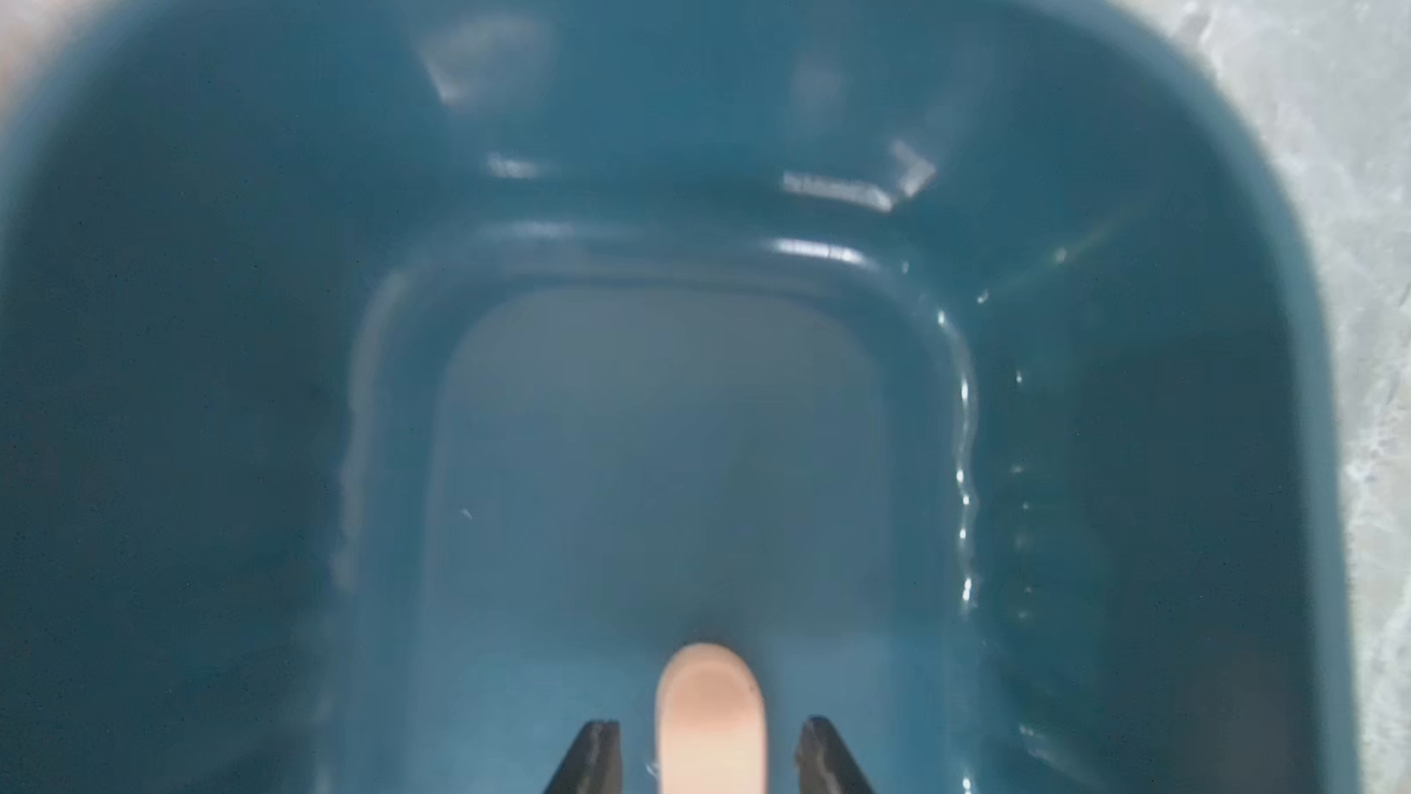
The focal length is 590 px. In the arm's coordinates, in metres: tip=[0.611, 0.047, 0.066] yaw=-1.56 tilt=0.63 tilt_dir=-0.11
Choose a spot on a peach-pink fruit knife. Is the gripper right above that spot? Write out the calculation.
Peach-pink fruit knife: pixel (713, 760)
Where the gripper would land: (699, 699)
Error right in the picture ≈ 0.003 m
Error up in the picture ≈ -0.011 m
Picture right, in the arm's axes = (cos(yaw), sin(yaw)) = (cos(-1.56), sin(-1.56)) = (0.011, -1.000)
Picture up, in the arm's axes = (-sin(yaw), cos(yaw)) = (1.000, 0.011)
Move = error right × picture right + error up × picture up = 0.003 × (0.011, -1.000) + (-0.011) × (1.000, 0.011) = (-0.011, -0.003) m
New position = tip + move = (0.611, 0.047) + (-0.011, -0.003) = (0.600, 0.044) m
Distance to move = √((-0.011)² + (-0.003)²) = 0.011 m
Lined up (within 0.02 m)? 0.011 < 0.02, so yes
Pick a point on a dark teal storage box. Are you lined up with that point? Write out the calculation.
Dark teal storage box: pixel (164, 398)
Where the gripper would land: (699, 699)
Error right in the picture ≈ -0.080 m
Error up in the picture ≈ 0.049 m
Picture right, in the arm's axes = (cos(yaw), sin(yaw)) = (cos(-1.56), sin(-1.56)) = (0.011, -1.000)
Picture up, in the arm's axes = (-sin(yaw), cos(yaw)) = (1.000, 0.011)
Move = error right × picture right + error up × picture up = -0.080 × (0.011, -1.000) + 0.049 × (1.000, 0.011) = (0.048, 0.081) m
New position = tip + move = (0.611, 0.047) + (0.048, 0.081) = (0.659, 0.128) m
Distance to move = √(0.048² + 0.081²) = 0.094 m
Lined up (within 0.02 m)? 0.094 ≥ 0.02, so no
